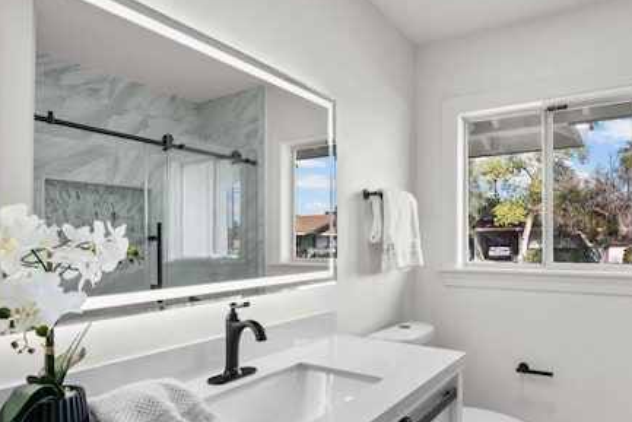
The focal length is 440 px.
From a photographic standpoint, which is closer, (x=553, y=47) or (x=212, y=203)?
(x=212, y=203)

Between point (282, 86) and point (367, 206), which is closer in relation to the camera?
point (282, 86)

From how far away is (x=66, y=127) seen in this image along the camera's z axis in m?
1.05

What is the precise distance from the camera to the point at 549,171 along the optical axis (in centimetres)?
229

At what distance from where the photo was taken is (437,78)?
2.60 meters

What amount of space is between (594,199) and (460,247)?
73 cm

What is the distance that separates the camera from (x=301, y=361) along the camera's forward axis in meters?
1.39

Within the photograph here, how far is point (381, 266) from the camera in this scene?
2.10 metres

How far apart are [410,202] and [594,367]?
1211 millimetres

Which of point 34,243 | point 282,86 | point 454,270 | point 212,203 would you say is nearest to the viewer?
point 34,243

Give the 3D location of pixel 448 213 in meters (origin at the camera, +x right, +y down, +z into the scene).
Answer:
(0.76, 0.02, 2.47)

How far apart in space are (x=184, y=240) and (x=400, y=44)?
1.82m

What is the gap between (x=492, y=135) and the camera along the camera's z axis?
8.22ft

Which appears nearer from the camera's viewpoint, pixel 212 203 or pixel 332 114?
pixel 212 203

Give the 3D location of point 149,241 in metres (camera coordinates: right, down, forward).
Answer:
(-0.42, 0.08, 1.18)

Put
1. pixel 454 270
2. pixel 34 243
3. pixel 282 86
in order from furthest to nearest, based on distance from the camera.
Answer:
pixel 454 270 → pixel 282 86 → pixel 34 243

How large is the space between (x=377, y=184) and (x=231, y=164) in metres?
0.98

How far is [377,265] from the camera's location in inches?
85.7

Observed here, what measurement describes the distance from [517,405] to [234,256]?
174cm

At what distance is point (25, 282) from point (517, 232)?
7.46ft

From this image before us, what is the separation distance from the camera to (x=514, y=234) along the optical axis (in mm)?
2385

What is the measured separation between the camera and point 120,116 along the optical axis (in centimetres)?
115

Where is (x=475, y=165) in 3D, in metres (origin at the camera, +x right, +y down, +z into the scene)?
(0.94, -0.26, 2.56)
